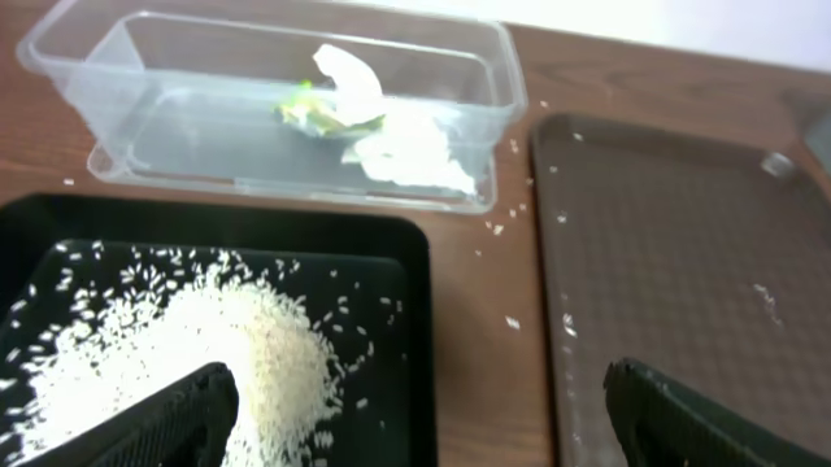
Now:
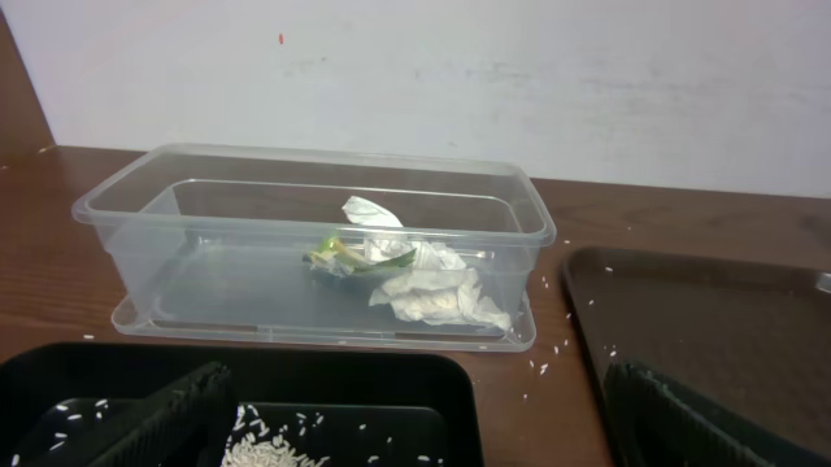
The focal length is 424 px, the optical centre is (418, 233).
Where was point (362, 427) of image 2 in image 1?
[334, 273]
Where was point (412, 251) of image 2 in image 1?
[385, 114]
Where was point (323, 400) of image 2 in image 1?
[299, 249]
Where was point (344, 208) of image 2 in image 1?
[315, 58]
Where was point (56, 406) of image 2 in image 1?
[55, 246]
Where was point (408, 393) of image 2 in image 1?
[375, 247]
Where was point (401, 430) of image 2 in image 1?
[367, 276]
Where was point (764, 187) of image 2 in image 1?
[758, 54]
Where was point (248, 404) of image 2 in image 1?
[232, 250]
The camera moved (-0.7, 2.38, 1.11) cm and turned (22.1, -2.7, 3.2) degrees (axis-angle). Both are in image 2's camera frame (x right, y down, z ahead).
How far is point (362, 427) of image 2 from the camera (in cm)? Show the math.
Same point in image 1: (334, 273)
Lens distortion: small
With the camera's turn undone = (334, 273) rotated by (-22.1, 2.7, -3.2) degrees = (353, 457)
Shift in y = 457 - 427 = 30 px
Pixels from centre = 457 - 233 = 224 px
Depth = (focal length · move down - pixels from centre · move ahead) / shift = (424 · 2.38 - 224 · 1.11) / 30 = (1009.12 - 248.64) / 30 = 760.48 / 30 = 25.3 cm
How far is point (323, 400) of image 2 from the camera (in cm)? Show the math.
Same point in image 1: (299, 249)
Lens distortion: small
With the camera's turn undone = (299, 249) rotated by (-22.1, 2.7, -3.2) degrees = (316, 430)
Shift in y = 430 - 400 = 30 px
Pixels from centre = 430 - 233 = 197 px
Depth = (focal length · move down - pixels from centre · move ahead) / shift = (424 · 2.38 - 197 · 1.11) / 30 = (1009.12 - 218.67) / 30 = 790.45 / 30 = 26.3 cm
